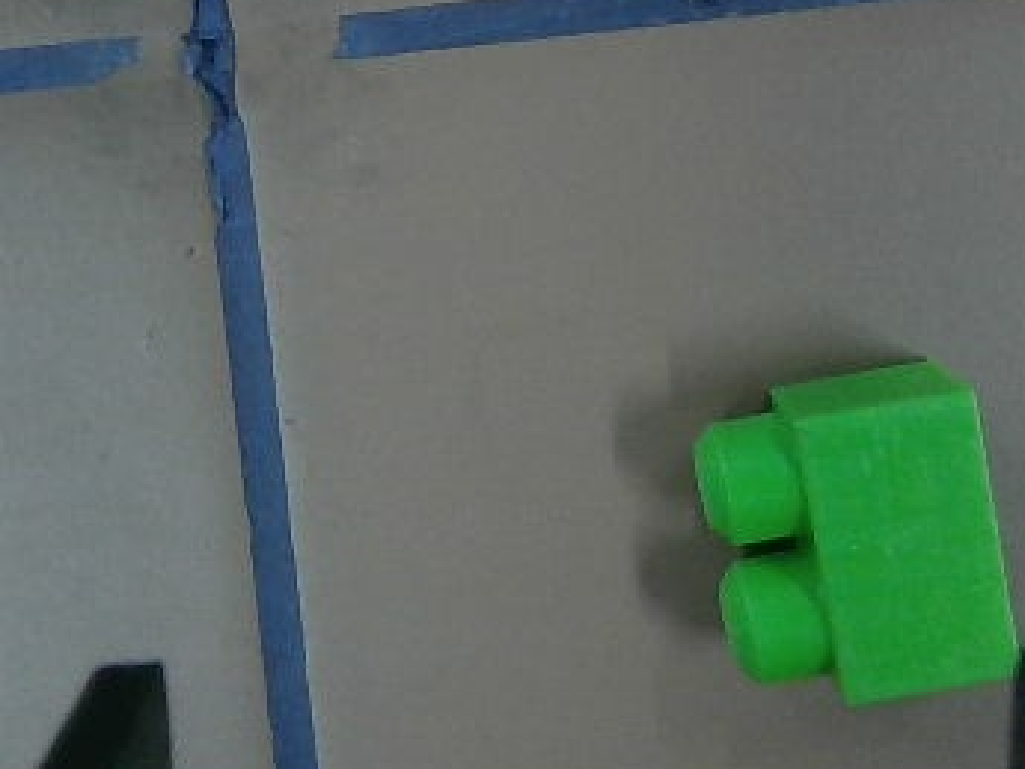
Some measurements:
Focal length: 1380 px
Q: What's the grasp width for the block near (854, 506)? Roughly is fine.
A: 0.06m
